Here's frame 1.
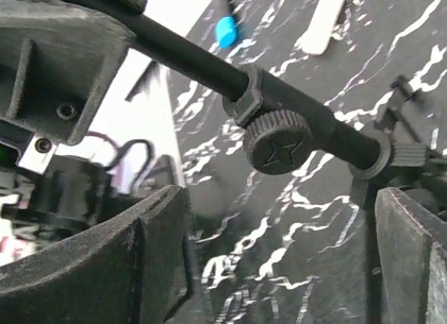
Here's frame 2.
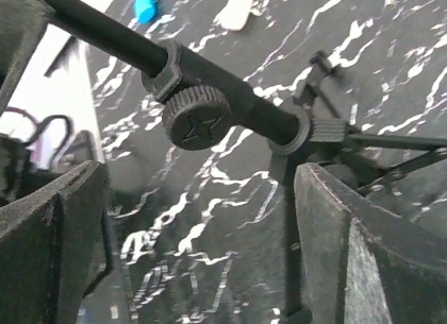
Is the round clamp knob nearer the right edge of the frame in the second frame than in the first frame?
no
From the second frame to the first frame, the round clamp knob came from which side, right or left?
left
